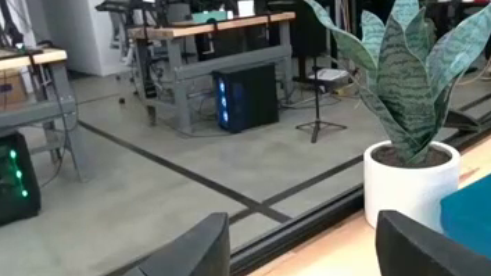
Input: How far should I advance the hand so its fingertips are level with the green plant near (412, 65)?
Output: 282 mm
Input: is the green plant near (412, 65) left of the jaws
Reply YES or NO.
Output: NO
